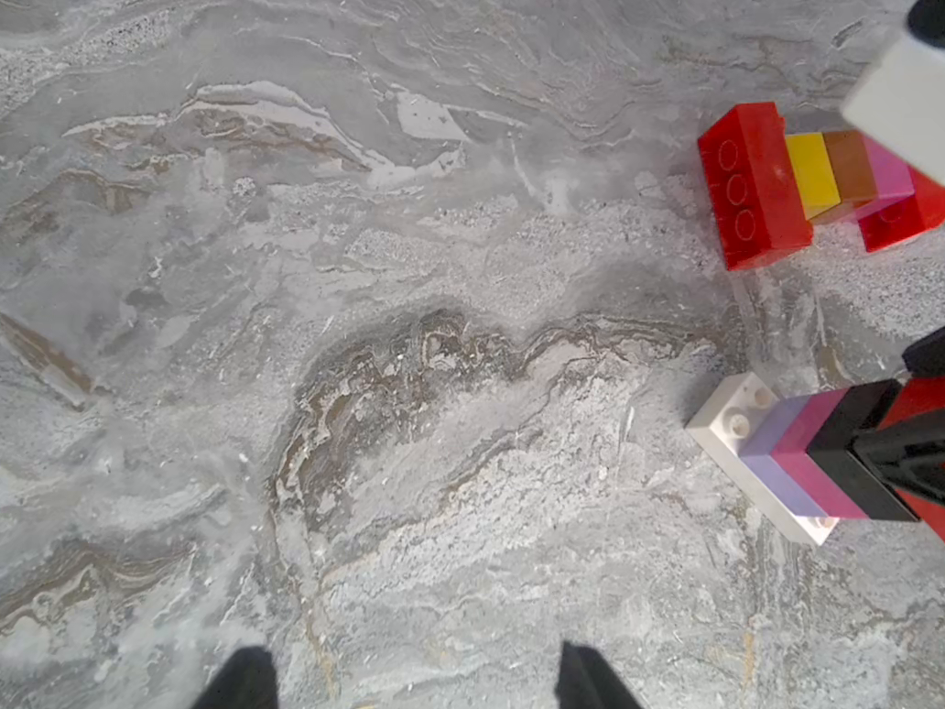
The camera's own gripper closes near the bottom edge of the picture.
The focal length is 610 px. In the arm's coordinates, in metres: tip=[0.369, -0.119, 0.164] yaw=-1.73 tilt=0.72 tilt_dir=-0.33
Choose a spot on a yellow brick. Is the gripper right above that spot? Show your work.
Yellow brick: at (809, 154)
Spot straight below the gripper: (364, 570)
Offset right in the image ≈ 0.192 m
Offset up in the image ≈ 0.162 m
Image right, in the arm's axes = (cos(yaw), sin(yaw)) = (cos(-1.73), sin(-1.73)) = (-0.159, -0.987)
Image up, in the arm's axes = (-sin(yaw), cos(yaw)) = (0.987, -0.159)
Move = offset right * image right + offset up * image up = 0.192 * (-0.159, -0.987) + 0.162 * (0.987, -0.159) = (0.129, -0.215) m
New position = tip + move = (0.369, -0.119) + (0.129, -0.215) = (0.498, -0.334) m
Length of the move = sqrt(0.129^2 + (-0.215)^2) = 0.251 m
Lined up (within 0.02 m)? 0.251 >= 0.02, so no
